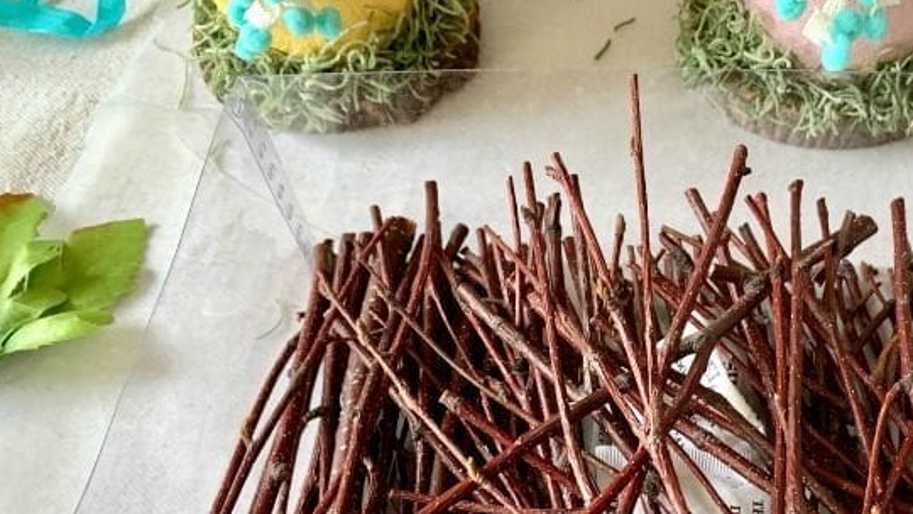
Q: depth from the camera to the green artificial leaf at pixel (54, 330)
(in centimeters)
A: That's 39.0 cm.
